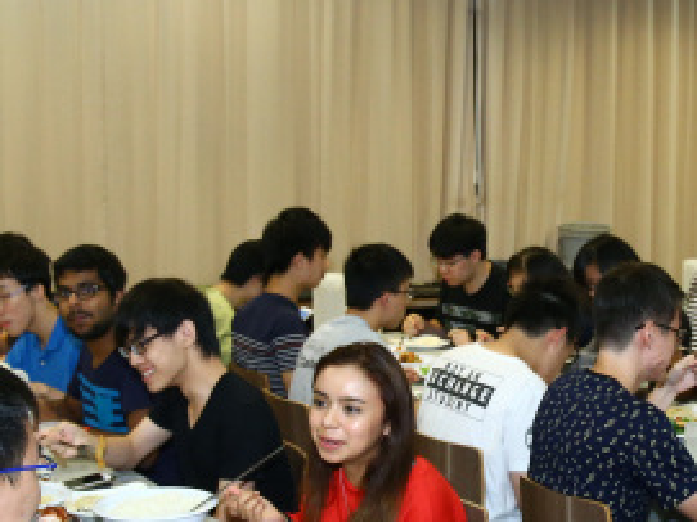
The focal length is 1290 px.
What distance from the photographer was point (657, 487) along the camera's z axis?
2967 mm

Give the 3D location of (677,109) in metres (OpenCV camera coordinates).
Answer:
(2.18, -1.01, 8.41)

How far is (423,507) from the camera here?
2605 millimetres

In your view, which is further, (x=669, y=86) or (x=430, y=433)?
(x=669, y=86)

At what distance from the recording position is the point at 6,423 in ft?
5.60

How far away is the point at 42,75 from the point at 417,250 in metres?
2.33

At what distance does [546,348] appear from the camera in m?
3.72

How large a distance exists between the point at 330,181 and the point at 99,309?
2883 millimetres

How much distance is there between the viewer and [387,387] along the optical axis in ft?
8.66

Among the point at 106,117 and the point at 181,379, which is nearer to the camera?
the point at 181,379

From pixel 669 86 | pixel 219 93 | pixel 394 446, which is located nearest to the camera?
pixel 394 446

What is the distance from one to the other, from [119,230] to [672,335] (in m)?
4.16

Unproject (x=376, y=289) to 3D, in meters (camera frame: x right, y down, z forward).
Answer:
(0.10, 0.10, 4.47)

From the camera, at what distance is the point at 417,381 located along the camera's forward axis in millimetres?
4860

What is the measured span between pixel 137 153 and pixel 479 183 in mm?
2083

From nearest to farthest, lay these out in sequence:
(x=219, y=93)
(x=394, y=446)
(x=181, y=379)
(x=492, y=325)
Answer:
1. (x=394, y=446)
2. (x=181, y=379)
3. (x=492, y=325)
4. (x=219, y=93)

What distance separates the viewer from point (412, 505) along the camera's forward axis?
2610mm

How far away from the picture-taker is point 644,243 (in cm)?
832

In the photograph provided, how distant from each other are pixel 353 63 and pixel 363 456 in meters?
4.97

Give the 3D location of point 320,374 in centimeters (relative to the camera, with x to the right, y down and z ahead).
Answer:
(-6, 24, 268)

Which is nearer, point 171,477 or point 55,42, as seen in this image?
point 171,477

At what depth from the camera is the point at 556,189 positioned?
805 centimetres

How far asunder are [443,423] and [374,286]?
82 centimetres
